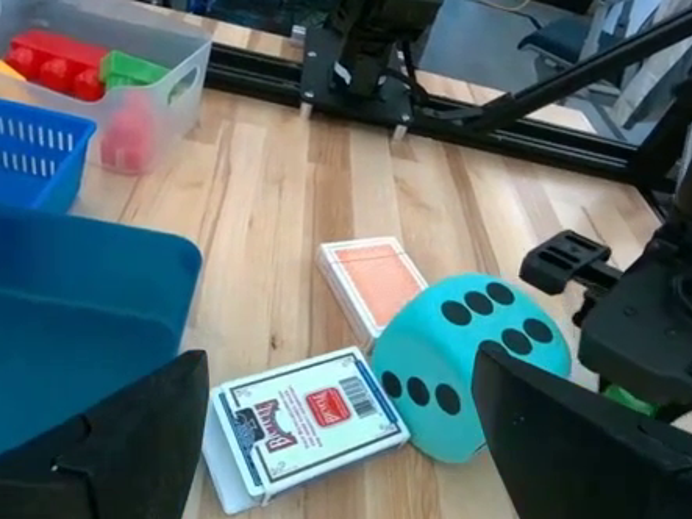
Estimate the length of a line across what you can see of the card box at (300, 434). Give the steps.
True span ~ 6.4 cm
Edges: (271, 370), (318, 474)
Span in pixels = sqrt((318 - 271)**2 + (474 - 370)**2) = 114 px
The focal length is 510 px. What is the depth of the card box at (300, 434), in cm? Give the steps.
Depth = focal length * true span / span in pixels = 510 * 6.4 / 114 = 28.6 cm
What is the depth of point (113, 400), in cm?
7.9
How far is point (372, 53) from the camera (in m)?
0.519
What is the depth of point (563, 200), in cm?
54.7
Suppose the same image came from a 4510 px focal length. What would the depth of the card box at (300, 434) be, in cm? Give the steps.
Depth = focal length * true span / span in pixels = 4510 * 6.4 / 114 = 253.2 cm
